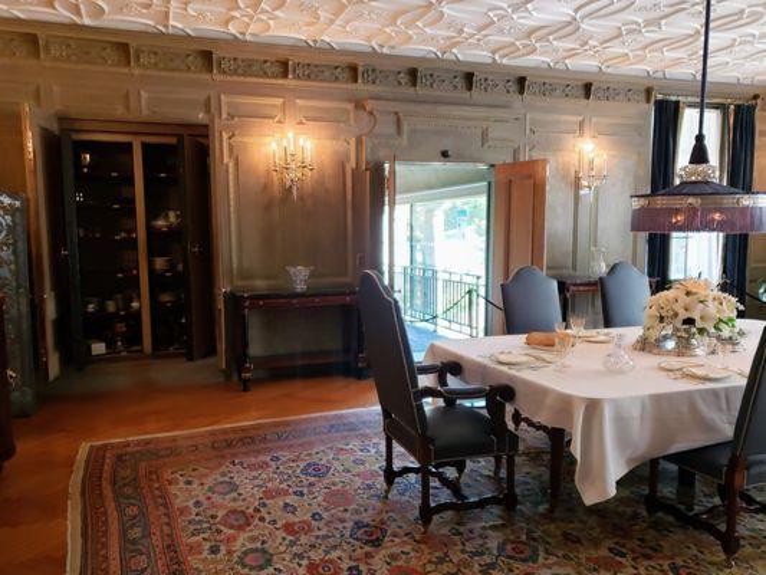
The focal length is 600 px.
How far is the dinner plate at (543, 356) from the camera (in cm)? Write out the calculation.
Opposite edges: (525, 352), (557, 358)
True size ≈ 15.9 cm
Apparent size = √((557 - 525)² + (358 - 352)²) = 33 px
Depth = focal length × true size / apparent size = 600 × 15.9 / 33 = 289.1 cm
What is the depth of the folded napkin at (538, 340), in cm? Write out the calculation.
Opposite edges: (525, 339), (555, 340)
True size ≈ 16.3 cm
Apparent size = √((555 - 525)² + (340 - 339)²) = 30 px
Depth = focal length × true size / apparent size = 600 × 16.3 / 30 = 326.0 cm
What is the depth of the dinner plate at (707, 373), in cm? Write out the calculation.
Opposite edges: (681, 371), (732, 375)
True size ≈ 22.0 cm
Apparent size = √((732 - 681)² + (375 - 371)²) = 51 px
Depth = focal length × true size / apparent size = 600 × 22.0 / 51 = 258.8 cm
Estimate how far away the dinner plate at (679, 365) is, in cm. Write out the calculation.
Opposite edges: (658, 366), (705, 364)
True size ≈ 22.0 cm
Apparent size = √((705 - 658)² + (366 - 364)²) = 47 px
Depth = focal length × true size / apparent size = 600 × 22.0 / 47 = 280.9 cm
